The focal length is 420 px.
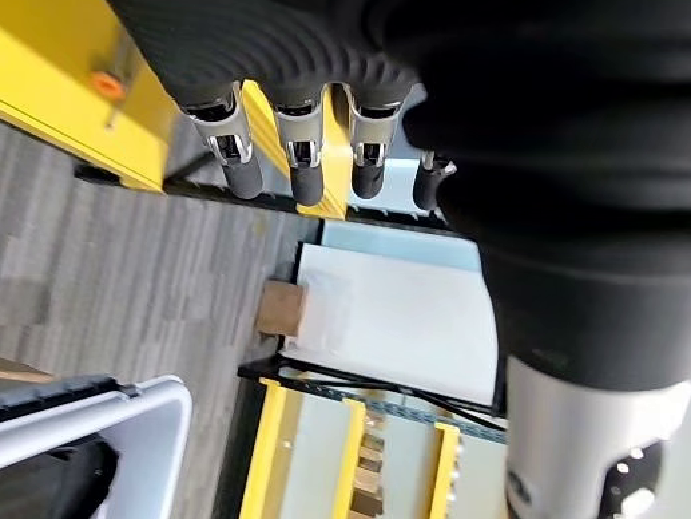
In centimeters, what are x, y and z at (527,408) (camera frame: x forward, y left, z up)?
(6.7, -2.9, -2.4)

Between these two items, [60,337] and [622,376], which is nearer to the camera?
[622,376]

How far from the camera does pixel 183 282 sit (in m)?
1.033

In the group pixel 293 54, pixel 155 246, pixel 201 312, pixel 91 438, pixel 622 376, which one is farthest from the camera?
pixel 201 312

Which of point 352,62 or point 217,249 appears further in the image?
point 217,249

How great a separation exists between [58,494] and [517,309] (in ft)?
1.418

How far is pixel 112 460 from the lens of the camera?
0.392 m

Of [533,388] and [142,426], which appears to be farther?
[142,426]

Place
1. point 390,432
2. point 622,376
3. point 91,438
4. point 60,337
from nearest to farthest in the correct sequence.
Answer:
point 622,376, point 91,438, point 60,337, point 390,432

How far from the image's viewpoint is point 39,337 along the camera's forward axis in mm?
686

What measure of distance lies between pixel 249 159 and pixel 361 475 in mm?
1583

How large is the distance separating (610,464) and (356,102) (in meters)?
0.108

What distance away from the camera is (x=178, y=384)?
0.410 m

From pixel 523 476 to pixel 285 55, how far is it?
8.5cm

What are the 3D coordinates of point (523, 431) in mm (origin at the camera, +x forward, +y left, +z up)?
(68, -29, -28)

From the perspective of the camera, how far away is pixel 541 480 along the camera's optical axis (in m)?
0.066

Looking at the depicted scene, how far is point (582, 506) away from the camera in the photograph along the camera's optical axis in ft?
0.204

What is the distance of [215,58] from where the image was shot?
0.084 m

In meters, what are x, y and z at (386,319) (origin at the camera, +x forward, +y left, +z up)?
(1.773, -0.175, -0.255)

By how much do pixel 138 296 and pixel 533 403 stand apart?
0.957m

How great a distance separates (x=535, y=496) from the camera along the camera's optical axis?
66 mm

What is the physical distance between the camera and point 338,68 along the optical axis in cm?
8.5

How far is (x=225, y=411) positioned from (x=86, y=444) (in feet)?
3.355
